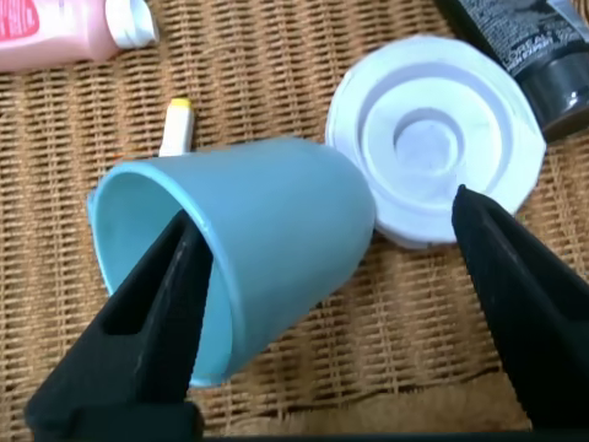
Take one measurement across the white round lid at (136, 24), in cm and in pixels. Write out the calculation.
True size ≈ 2.4 cm
Opposite edges: (108, 24), (155, 24)
Apparent size = 155 - 108 = 47 px
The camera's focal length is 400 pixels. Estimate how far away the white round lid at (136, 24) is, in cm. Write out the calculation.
Distance = focal length * true size / apparent size = 400 * 2.4 / 47 = 20.4 cm
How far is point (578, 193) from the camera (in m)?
0.226
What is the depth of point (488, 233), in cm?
10.0
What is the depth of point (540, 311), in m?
0.079
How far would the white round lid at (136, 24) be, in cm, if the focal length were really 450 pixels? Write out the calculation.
Distance = focal length * true size / apparent size = 450 * 2.4 / 47 = 23.0 cm
